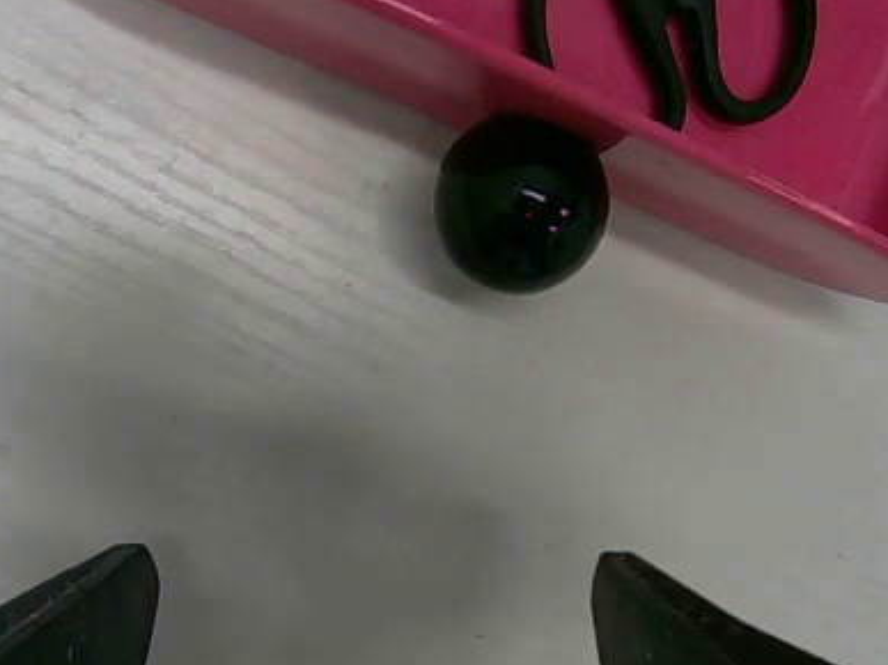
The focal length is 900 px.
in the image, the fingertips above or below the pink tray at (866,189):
Below.
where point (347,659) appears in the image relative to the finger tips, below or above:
Below.
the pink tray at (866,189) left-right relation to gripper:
Right.
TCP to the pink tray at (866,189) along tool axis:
0.086m.
